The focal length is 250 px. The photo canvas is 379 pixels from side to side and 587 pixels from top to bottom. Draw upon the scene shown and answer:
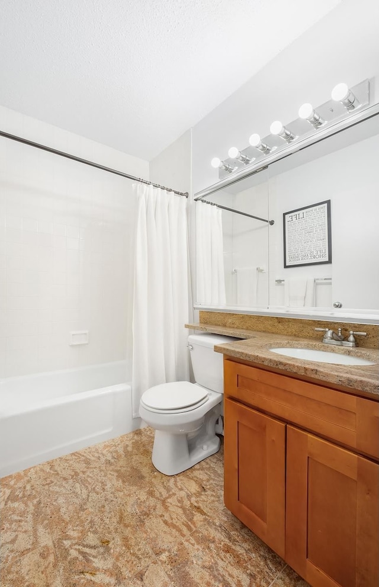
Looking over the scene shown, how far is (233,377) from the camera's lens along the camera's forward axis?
1.09m

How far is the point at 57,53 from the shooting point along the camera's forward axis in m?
1.54

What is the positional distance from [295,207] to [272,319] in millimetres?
674

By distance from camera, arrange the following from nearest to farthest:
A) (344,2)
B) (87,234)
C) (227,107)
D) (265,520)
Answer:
(265,520), (344,2), (227,107), (87,234)

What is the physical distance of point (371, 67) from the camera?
1190 millimetres

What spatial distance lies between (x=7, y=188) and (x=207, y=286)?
1.77 meters

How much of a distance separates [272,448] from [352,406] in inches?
14.0

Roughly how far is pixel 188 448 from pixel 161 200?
1.84m

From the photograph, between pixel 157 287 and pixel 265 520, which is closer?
pixel 265 520

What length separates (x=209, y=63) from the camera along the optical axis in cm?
163

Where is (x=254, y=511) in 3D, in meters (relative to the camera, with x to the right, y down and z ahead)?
(0.26, 0.87, 1.01)

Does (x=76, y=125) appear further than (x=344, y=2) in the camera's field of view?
Yes

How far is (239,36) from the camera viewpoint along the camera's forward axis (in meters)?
1.47

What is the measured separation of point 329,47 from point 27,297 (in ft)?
8.46

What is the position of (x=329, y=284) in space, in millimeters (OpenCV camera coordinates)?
(725, -46, 1311)

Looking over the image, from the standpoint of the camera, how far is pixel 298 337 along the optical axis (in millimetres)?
1406

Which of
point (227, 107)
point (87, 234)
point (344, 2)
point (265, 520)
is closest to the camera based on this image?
point (265, 520)

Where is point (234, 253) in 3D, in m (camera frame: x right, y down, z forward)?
(0.33, -0.29, 1.85)

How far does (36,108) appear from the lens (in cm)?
201

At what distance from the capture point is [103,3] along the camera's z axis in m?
1.29

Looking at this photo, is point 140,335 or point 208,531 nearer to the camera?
point 208,531

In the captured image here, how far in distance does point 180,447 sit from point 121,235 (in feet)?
6.51

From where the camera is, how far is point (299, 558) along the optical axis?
0.85 m
